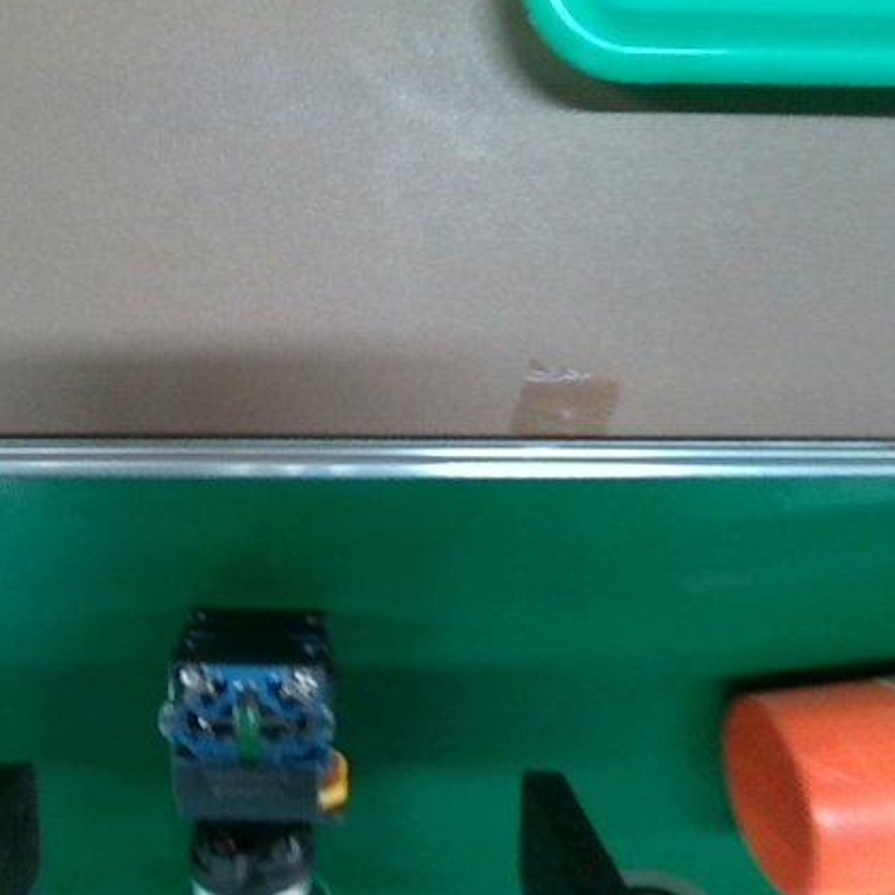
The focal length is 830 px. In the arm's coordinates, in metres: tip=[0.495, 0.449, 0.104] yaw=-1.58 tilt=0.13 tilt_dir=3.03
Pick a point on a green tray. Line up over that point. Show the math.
Green tray: at (868, 30)
Going straight down, the gripper lands at: (295, 705)
Gap right in the image: about 0.151 m
Gap up in the image: about 0.160 m
Image right, in the arm's axes = (cos(yaw), sin(yaw)) = (cos(-1.58), sin(-1.58)) = (-0.009, -1.000)
Image up, in the arm's axes = (-sin(yaw), cos(yaw)) = (1.000, -0.009)
Move = gap right * image right + gap up * image up = 0.151 * (-0.009, -1.000) + 0.160 * (1.000, -0.009) = (0.159, -0.152) m
Target = tip + move = (0.495, 0.449) + (0.159, -0.152) = (0.654, 0.297) m
Distance to move = sqrt(0.159^2 + (-0.152)^2) = 0.220 m
Already lined up (within 0.02 m)? 0.220 >= 0.02, so no
